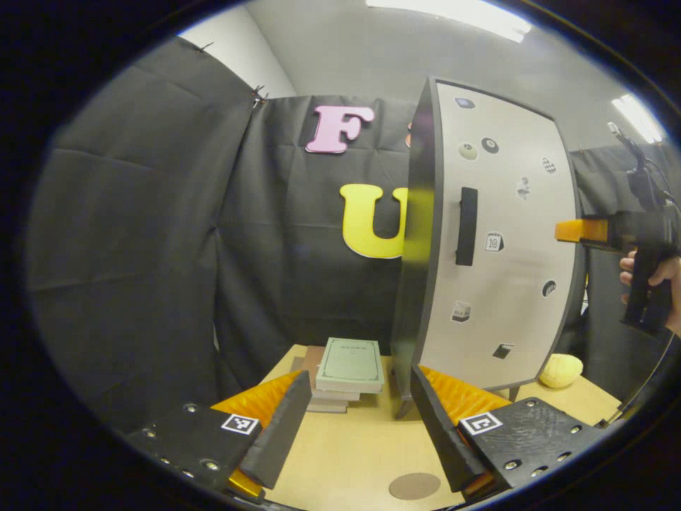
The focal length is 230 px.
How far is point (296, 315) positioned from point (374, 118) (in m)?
1.095

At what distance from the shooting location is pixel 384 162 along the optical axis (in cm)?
89.0

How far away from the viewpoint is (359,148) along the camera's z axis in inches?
35.69

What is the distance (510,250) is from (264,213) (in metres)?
0.858

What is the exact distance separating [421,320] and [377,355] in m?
0.334

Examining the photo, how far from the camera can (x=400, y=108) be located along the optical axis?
902mm

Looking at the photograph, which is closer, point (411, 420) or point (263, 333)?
point (411, 420)

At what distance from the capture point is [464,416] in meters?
0.069

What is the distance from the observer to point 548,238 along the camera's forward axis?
334 mm

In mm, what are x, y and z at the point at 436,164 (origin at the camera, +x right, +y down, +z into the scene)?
(177, -198, 369)

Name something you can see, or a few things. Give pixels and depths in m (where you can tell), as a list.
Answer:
- round brown coaster [414, 486]
- dark vertical handle [466, 226]: 0.333 m
- wooden table [341, 454]

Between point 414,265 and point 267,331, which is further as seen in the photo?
point 267,331

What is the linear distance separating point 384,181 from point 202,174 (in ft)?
2.468

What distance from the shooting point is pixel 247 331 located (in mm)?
862

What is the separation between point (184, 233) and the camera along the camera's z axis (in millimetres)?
687

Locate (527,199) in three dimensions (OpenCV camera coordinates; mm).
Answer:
(384, -136, 339)

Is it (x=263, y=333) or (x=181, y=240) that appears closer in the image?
(x=181, y=240)

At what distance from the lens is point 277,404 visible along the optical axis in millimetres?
96
